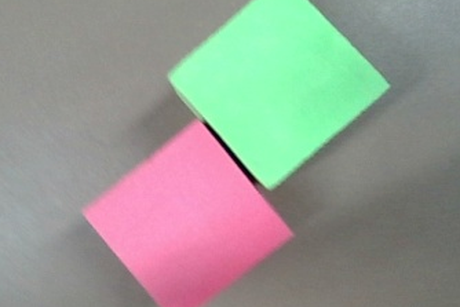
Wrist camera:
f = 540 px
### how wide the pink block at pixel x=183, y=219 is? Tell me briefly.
About 6.0 cm across.

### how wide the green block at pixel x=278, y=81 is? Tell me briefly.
About 5.9 cm across.

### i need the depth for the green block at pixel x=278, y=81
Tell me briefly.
Approximately 20.5 cm.

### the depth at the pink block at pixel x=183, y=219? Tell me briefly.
That's 21.3 cm.

